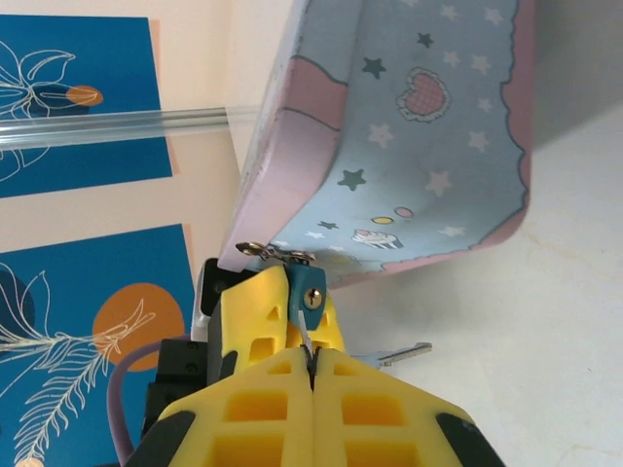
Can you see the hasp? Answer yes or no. Yes.
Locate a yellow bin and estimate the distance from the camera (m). Not in frame.
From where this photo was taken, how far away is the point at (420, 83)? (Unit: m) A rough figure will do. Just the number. 0.11
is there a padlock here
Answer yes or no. Yes.
